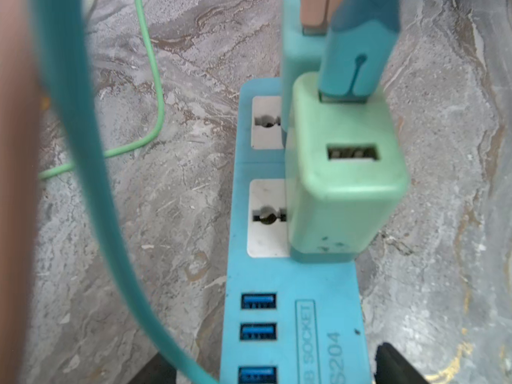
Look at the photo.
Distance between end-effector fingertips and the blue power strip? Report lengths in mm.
Around 17 mm, I'd say.
